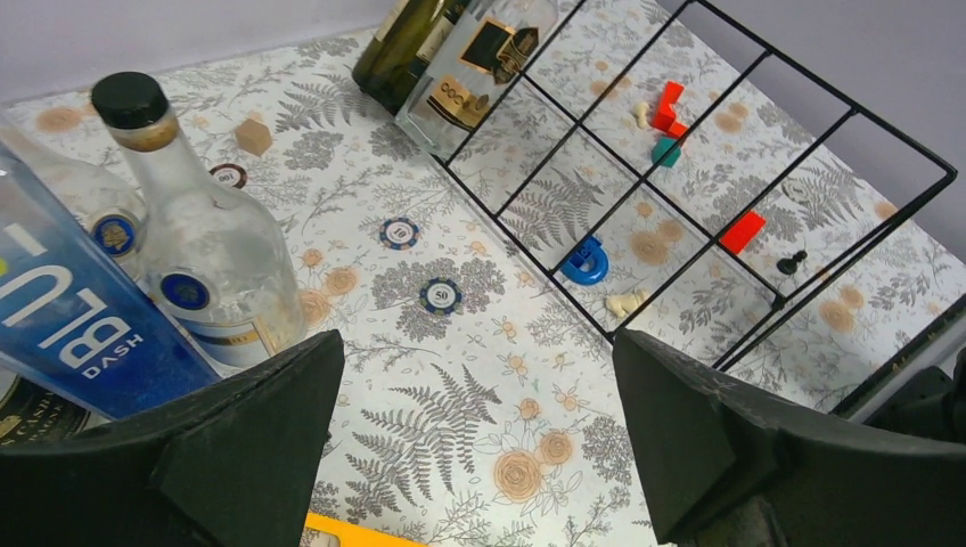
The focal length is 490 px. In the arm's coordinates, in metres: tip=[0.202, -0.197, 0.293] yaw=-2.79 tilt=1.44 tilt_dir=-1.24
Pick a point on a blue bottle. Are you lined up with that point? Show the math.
Blue bottle: at (91, 342)
Going straight down, the gripper lands at: (425, 492)
Error right in the picture ≈ -0.176 m
Error up in the picture ≈ 0.036 m
Picture right, in the arm's axes = (cos(yaw), sin(yaw)) = (cos(-2.79), sin(-2.79)) = (-0.939, -0.344)
Picture up, in the arm's axes = (-sin(yaw), cos(yaw)) = (0.344, -0.939)
Move = error right * picture right + error up * picture up = -0.176 * (-0.939, -0.344) + 0.036 * (0.344, -0.939) = (0.178, 0.027) m
Target = tip + move = (0.202, -0.197) + (0.178, 0.027) = (0.380, -0.170) m
Length of the move = sqrt(0.178^2 + 0.027^2) = 0.180 m
Lined up (within 0.02 m)? 0.180 >= 0.02, so no
